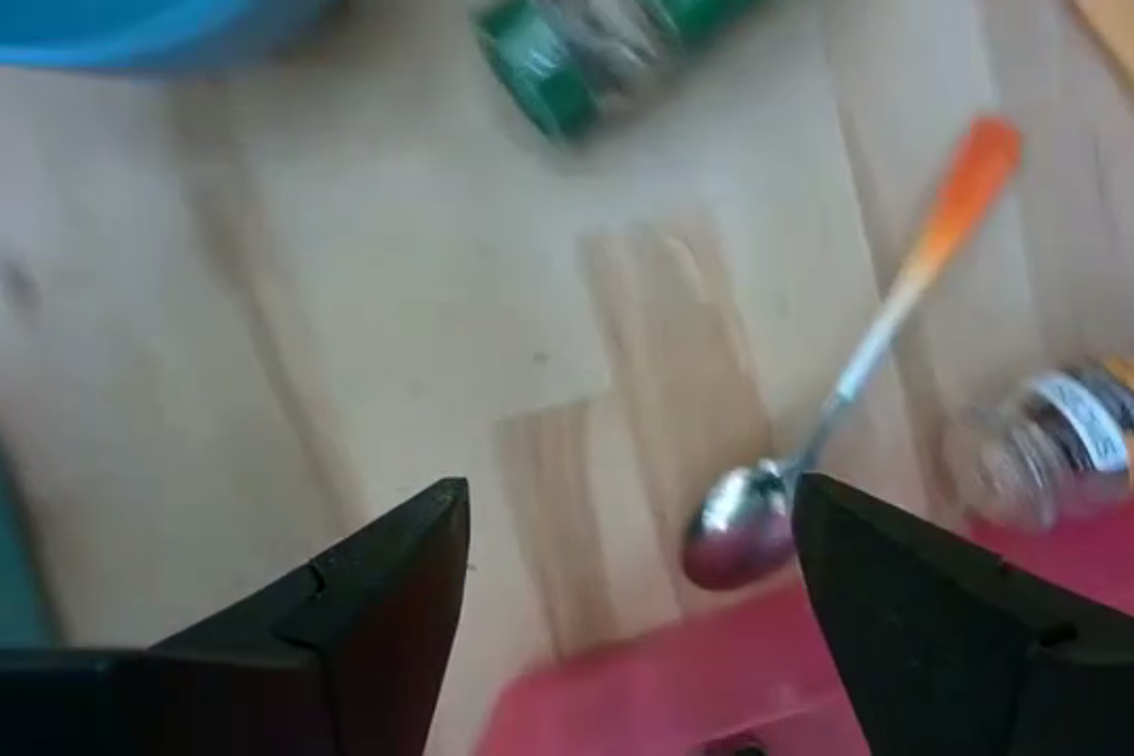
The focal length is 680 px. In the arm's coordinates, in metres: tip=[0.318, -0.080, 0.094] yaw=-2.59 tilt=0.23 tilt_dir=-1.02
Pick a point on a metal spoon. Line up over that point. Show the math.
Metal spoon: pixel (738, 538)
Going straight down, the gripper lands at: (606, 402)
Gap right in the image ~ 0.041 m
Gap up in the image ~ -0.042 m
Image right, in the arm's axes = (cos(yaw), sin(yaw)) = (cos(-2.59), sin(-2.59)) = (-0.852, -0.524)
Image up, in the arm's axes = (-sin(yaw), cos(yaw)) = (0.524, -0.852)
Move = gap right * image right + gap up * image up = 0.041 * (-0.852, -0.524) + (-0.042) * (0.524, -0.852) = (-0.057, 0.014) m
Goal = tip + move = (0.318, -0.080) + (-0.057, 0.014) = (0.261, -0.066) m
Length of the move = sqrt((-0.057)**2 + 0.014**2) = 0.059 m
Lined up already (within 0.02 m)? 0.059 >= 0.02, so no
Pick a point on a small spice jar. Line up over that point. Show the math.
Small spice jar: pixel (1109, 427)
Going straight down, the gripper lands at: (606, 402)
Gap right in the image ~ 0.130 m
Gap up in the image ~ 0.000 m
Image right, in the arm's axes = (cos(yaw), sin(yaw)) = (cos(-2.59), sin(-2.59)) = (-0.852, -0.524)
Image up, in the arm's axes = (-sin(yaw), cos(yaw)) = (0.524, -0.852)
Move = gap right * image right + gap up * image up = 0.130 * (-0.852, -0.524) + 0.000 * (0.524, -0.852) = (-0.111, -0.068) m
Goal = tip + move = (0.318, -0.080) + (-0.111, -0.068) = (0.207, -0.148) m
Length of the move = sqrt((-0.111)**2 + (-0.068)**2) = 0.130 m
Lined up already (within 0.02 m)? 0.130 >= 0.02, so no
